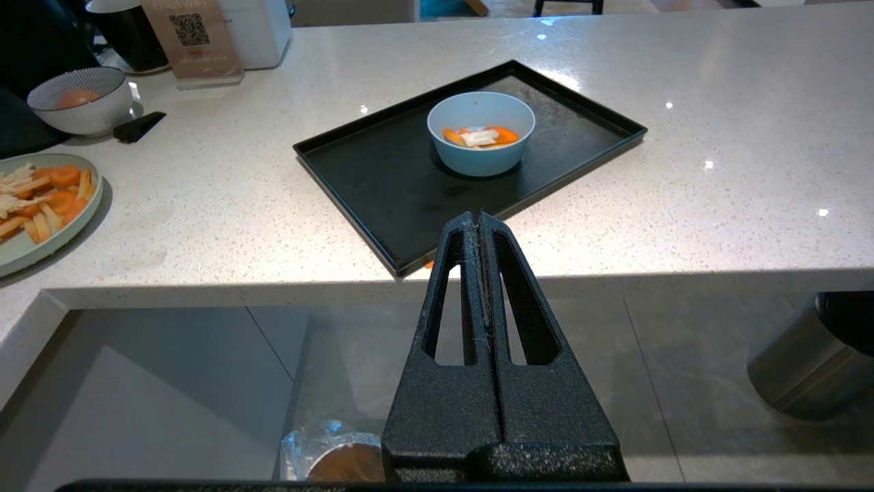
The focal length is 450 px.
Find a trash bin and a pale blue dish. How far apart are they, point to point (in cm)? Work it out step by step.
Trash bin: pixel (811, 359), depth ≈ 102.0 cm
Pale blue dish: pixel (472, 110), depth ≈ 55.6 cm
Offset in the image plane ≈ 92.5 cm
Depth offset = 102.0 - 55.6 = 46.4 cm
Total distance = √(offset in the image plane² + depth offset²) = √(92.5² + 46.4²) = 103.5 cm
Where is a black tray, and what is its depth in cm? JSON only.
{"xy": [371, 161], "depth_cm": 54.0}
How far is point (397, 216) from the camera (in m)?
0.476
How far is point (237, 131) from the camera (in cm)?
60.1
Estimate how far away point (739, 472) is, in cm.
104.2
